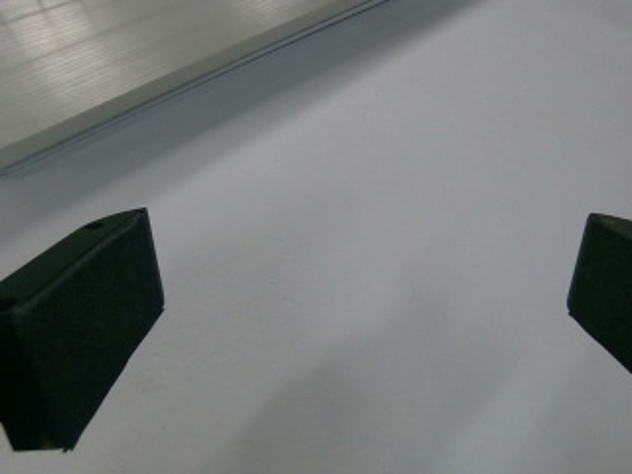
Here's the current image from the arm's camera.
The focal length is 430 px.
(1) depth of pixel (421, 220)
Report lengths in centimetres. Leave out the unit.
Solution: 19
(2) Find the depth of pixel (617, 143). Report lengths in centimetres. Leave out the unit.
Solution: 22
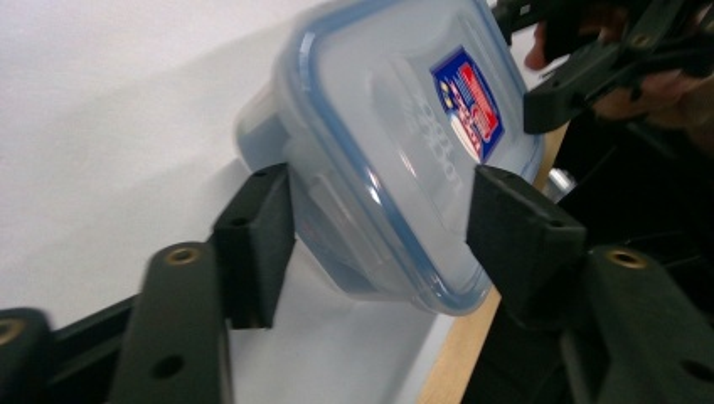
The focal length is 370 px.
(3) depth of pixel (679, 95)
Report lengths in centimetres. Leave out the unit.
Solution: 19
(4) Find the depth of pixel (411, 86). Report lengths in centimetres. Leave out the unit.
Solution: 12
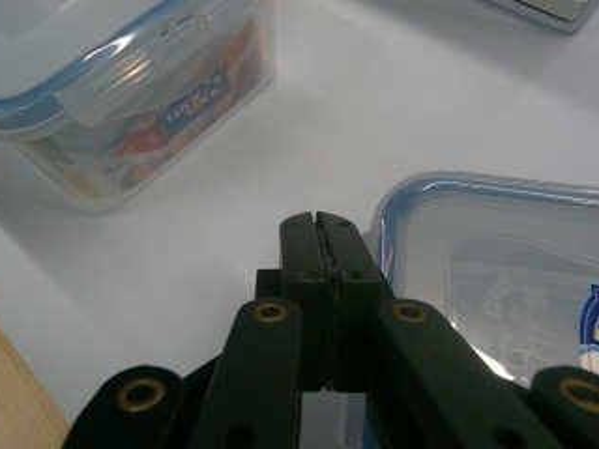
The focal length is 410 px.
(5) depth of pixel (160, 156)
Report lengths in centimetres. Leave out the unit.
Solution: 17
(6) Find the depth of pixel (72, 246). Report lengths in centimetres. Leave out the unit.
Solution: 16
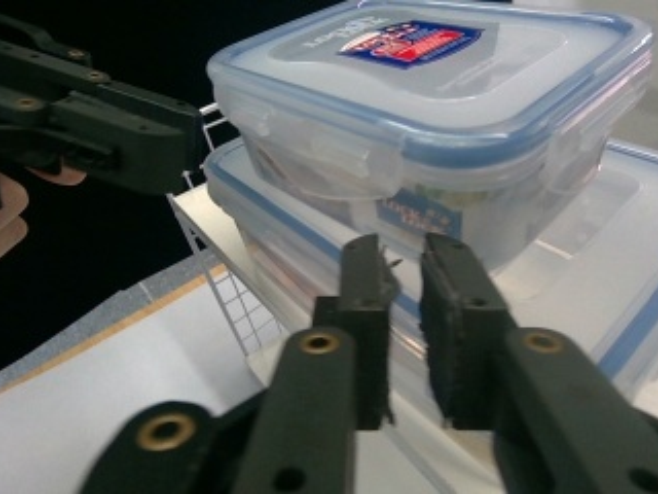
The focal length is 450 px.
(7) depth of pixel (270, 122)
Report lengths in centimetres. Leave out the unit.
Solution: 13
(8) Find the depth of pixel (233, 256). Report lengths in centimetres. Leave out the unit.
Solution: 26
